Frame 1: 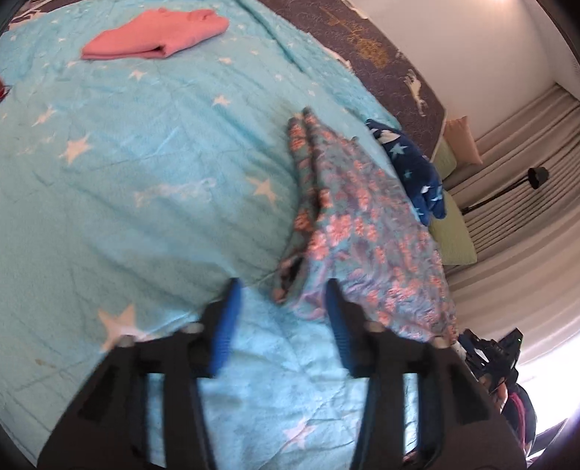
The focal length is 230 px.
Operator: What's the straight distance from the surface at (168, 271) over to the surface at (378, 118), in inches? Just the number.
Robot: 39.0
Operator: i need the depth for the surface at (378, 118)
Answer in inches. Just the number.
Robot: 32.6
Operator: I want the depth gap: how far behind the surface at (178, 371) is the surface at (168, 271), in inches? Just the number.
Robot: 1.8
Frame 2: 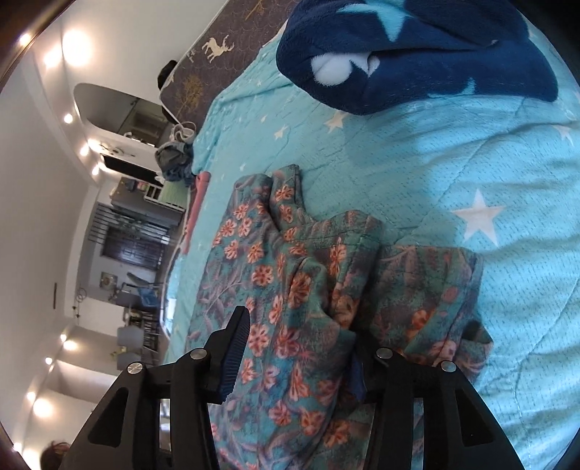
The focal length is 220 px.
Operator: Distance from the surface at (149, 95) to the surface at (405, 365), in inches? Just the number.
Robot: 84.9
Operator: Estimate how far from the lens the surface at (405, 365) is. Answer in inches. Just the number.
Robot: 2.5
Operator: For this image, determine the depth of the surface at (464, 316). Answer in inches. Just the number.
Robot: 2.9
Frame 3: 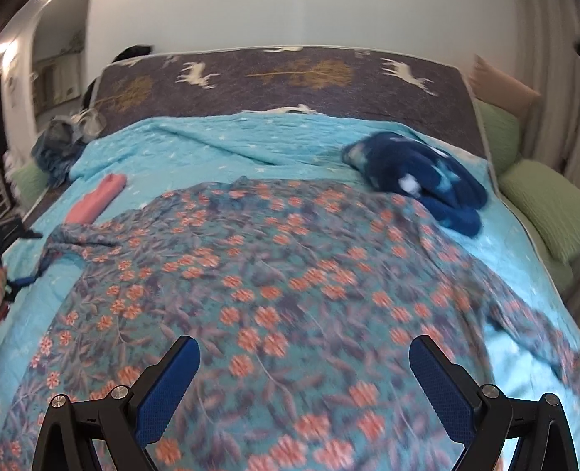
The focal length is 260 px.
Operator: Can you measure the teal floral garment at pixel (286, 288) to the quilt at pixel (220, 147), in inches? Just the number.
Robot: 25.3
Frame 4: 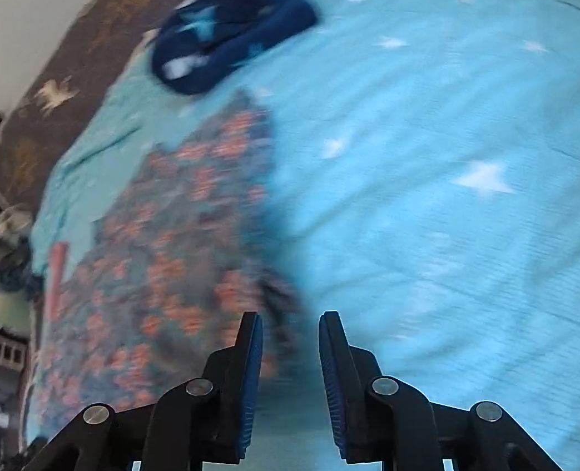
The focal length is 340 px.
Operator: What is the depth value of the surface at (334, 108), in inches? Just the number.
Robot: 9.5
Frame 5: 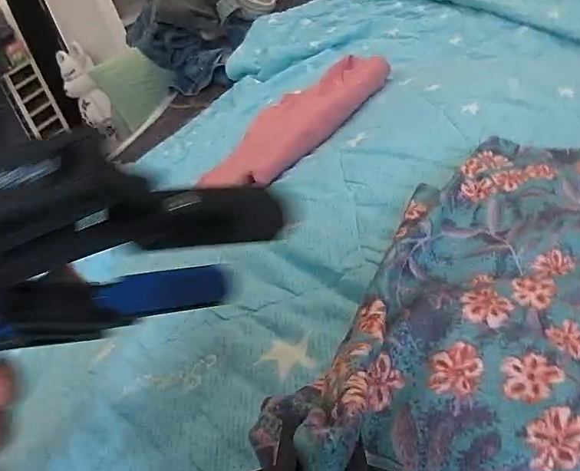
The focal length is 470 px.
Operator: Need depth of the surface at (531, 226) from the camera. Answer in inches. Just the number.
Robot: 7.3
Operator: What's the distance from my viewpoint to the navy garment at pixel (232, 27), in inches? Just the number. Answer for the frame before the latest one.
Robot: 13.2
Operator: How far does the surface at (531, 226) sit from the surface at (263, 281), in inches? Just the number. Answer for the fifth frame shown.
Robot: 5.0
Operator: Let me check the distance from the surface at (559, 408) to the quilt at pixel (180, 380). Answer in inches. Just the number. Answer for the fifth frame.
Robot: 5.8
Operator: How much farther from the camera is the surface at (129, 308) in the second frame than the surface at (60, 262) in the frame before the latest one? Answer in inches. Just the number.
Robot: 110.9
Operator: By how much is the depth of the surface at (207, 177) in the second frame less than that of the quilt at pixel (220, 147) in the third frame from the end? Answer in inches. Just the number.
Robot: 4.6
